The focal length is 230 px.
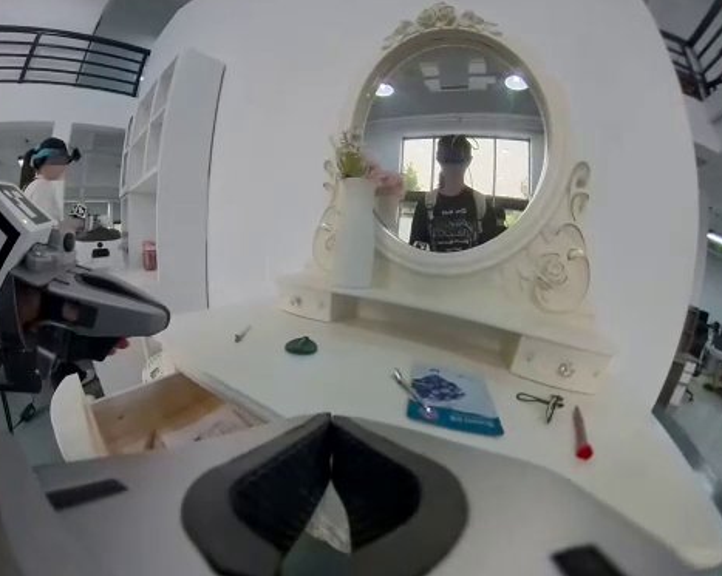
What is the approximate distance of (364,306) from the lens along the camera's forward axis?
59.6cm

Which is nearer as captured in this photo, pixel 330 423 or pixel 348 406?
pixel 330 423

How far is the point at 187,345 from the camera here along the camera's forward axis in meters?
0.331

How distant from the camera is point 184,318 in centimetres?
44.3

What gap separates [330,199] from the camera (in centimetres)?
60.3

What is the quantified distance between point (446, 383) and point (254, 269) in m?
0.762

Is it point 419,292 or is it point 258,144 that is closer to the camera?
point 419,292

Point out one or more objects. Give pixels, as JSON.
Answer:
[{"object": "oval mirror", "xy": [459, 172]}]

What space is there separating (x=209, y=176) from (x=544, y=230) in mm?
1250

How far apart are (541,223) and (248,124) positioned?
100.4 centimetres

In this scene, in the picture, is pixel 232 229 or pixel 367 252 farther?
pixel 232 229

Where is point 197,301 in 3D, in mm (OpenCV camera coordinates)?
(-796, 58, 976)

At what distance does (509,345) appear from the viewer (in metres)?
0.395

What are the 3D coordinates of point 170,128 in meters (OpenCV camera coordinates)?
(-0.765, -0.684, 0.688)

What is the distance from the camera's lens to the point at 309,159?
0.637 meters

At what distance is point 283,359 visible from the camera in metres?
0.339

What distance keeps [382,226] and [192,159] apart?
937 millimetres

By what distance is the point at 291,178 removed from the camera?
68.1 cm
